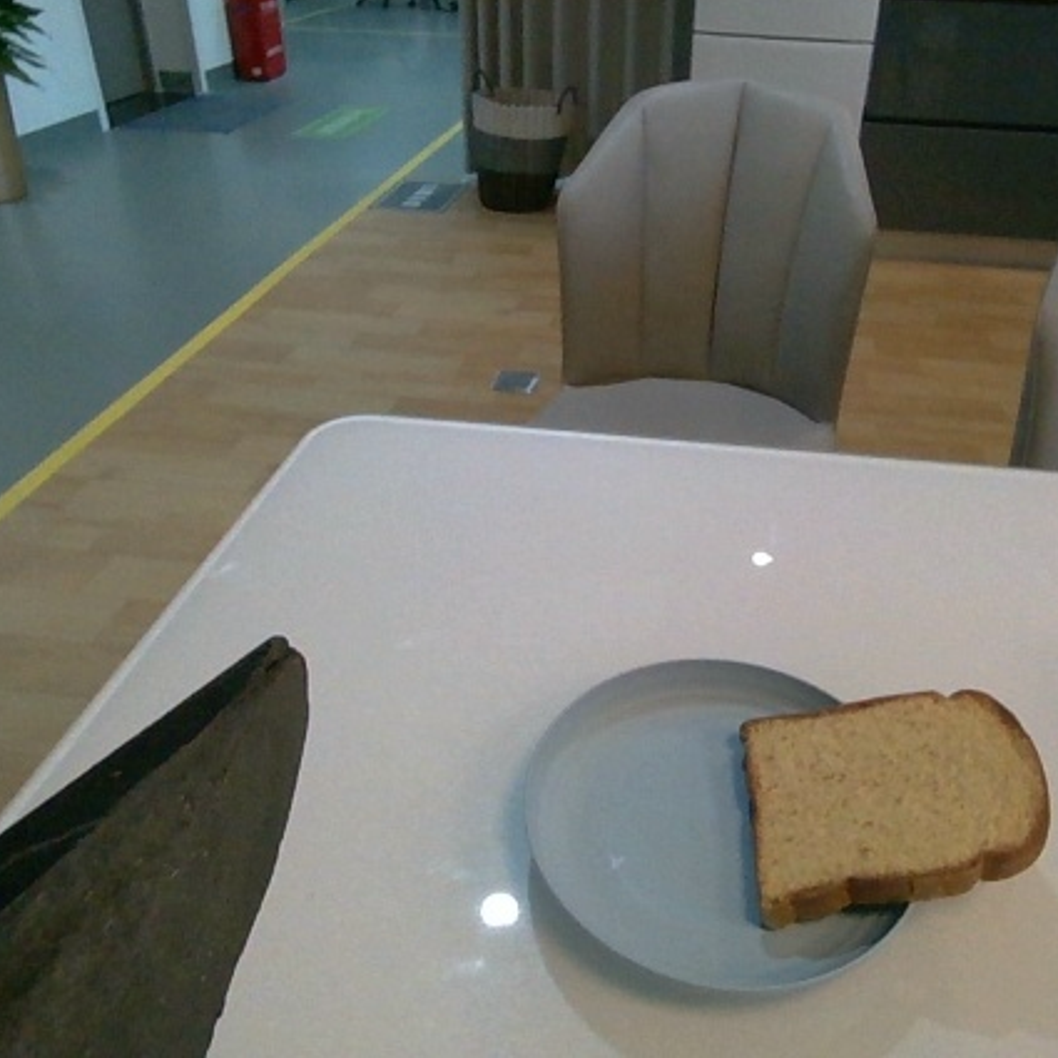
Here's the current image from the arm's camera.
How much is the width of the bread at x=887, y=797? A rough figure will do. About 14 centimetres.
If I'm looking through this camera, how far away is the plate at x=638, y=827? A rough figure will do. 50 centimetres or so.
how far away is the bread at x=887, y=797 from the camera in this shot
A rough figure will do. That's 48 centimetres.
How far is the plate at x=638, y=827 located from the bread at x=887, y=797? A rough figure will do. roughly 12 centimetres
